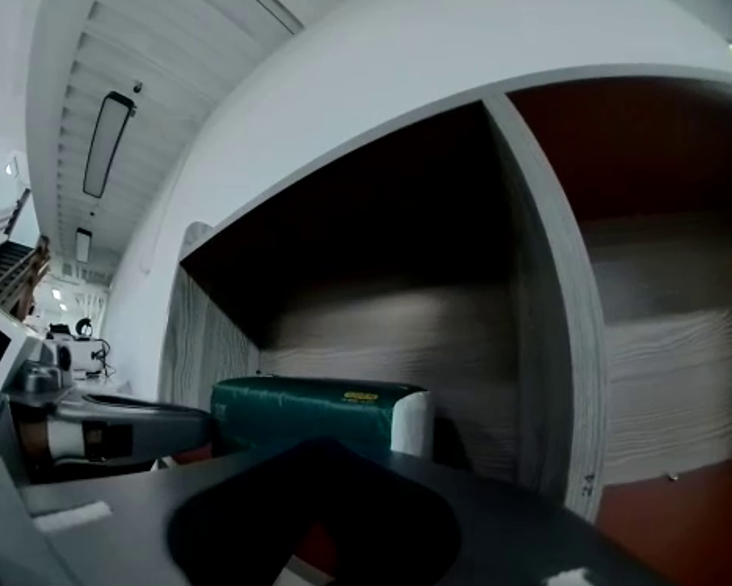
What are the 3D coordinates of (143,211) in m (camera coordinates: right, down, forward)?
(-2.267, -0.957, 1.811)

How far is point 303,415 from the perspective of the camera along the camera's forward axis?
108 millimetres

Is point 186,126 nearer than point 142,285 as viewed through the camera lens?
No

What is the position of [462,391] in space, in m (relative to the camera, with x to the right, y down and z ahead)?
(0.080, 0.077, 0.178)

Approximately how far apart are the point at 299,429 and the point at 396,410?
51 mm

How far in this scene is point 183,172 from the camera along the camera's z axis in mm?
1055

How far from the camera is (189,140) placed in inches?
55.03

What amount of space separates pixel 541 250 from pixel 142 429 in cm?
19.9

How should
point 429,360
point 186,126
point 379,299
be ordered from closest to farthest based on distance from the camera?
point 429,360, point 379,299, point 186,126

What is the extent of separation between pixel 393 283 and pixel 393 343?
0.06 m

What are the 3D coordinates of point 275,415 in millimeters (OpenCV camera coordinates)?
(-48, 66, 111)

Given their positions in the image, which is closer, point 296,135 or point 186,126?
point 296,135

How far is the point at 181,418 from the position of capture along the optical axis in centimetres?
10.1

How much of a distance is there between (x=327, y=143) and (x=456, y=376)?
39.8 centimetres

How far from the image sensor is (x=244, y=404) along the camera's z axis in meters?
0.12

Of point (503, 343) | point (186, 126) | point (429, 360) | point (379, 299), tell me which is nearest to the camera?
point (503, 343)

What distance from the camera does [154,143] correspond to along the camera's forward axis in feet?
4.27

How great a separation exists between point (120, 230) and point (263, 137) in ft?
10.12

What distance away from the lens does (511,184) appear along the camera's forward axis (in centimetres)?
9.9

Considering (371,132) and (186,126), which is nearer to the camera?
(371,132)

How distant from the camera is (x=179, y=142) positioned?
1.38m

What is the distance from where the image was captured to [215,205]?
0.55 meters

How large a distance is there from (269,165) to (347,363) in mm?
453
